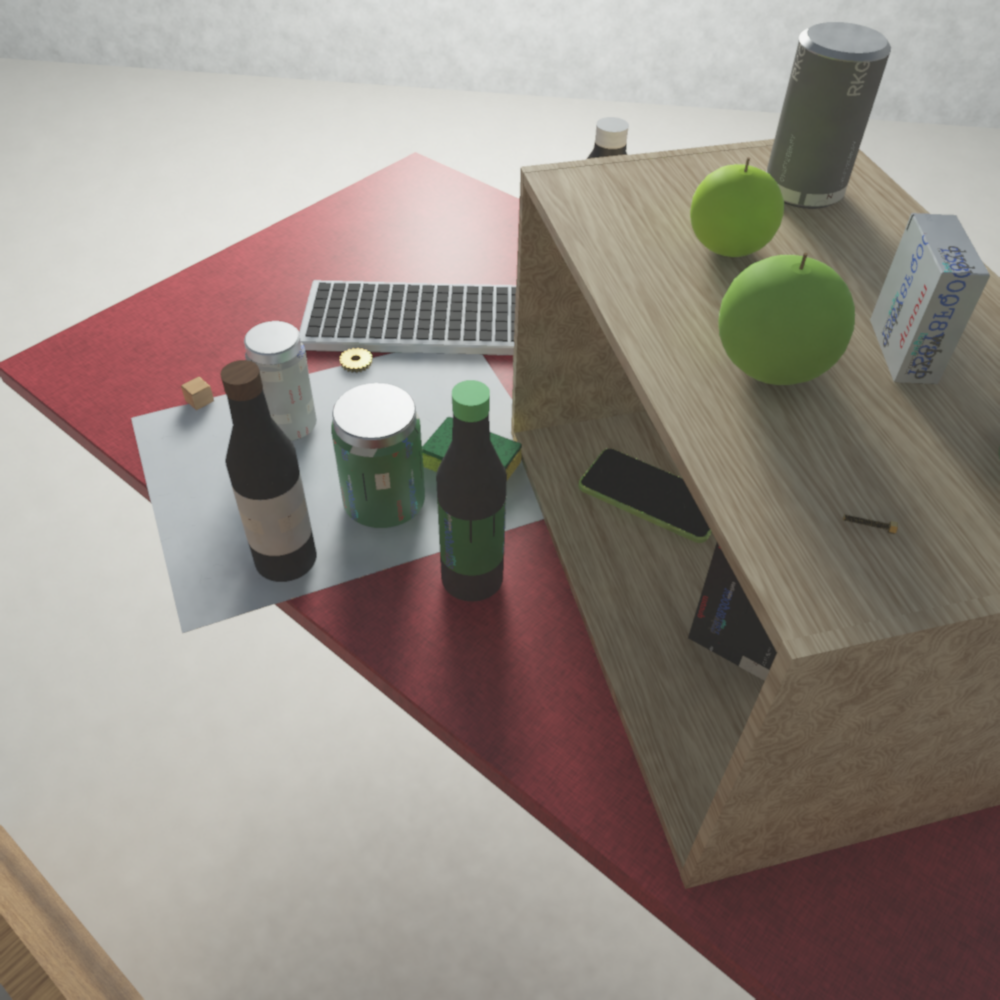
> Relative to the bolt at pixel 873,523, how far back does the can at pixel 826,111 sit? No need to be exact.
7 inches
> is the bottle at pixel 266,480 closer than 46 inches to the camera
yes
> Work out how far the gear at pixel 357,365 is from the camera's viewpoint. No need to be exact.
42 inches
> which is deeper the point at 451,347 or the point at 721,254
the point at 451,347
> Who is nearer to the camera, the point at 587,474 or the point at 625,655?
the point at 625,655
> Give me the depth of the point at 550,186. No need to be exact.
30 inches
